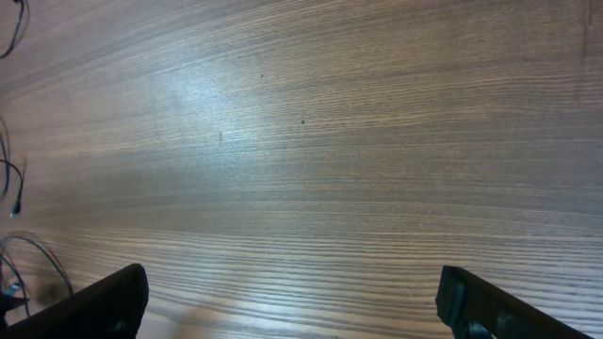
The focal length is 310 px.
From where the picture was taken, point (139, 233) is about 18 inches away.
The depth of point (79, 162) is 19 inches.
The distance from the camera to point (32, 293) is 22 inches.
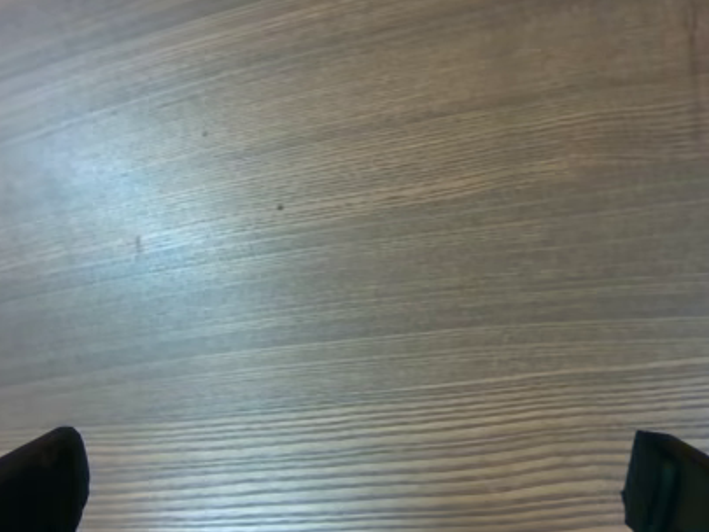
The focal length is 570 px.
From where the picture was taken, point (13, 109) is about 17 inches away.
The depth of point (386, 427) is 15 inches.
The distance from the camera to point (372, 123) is 14 inches.
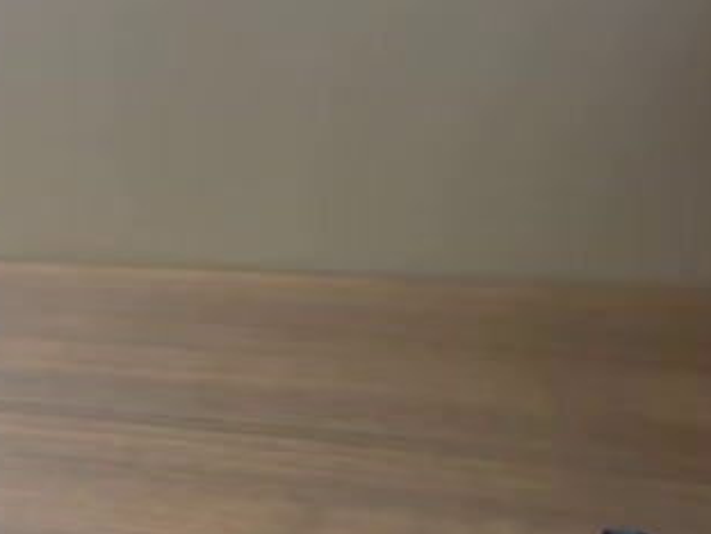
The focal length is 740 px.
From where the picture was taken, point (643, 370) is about 20 inches away.
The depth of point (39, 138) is 24 inches.
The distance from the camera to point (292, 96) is 23 inches.
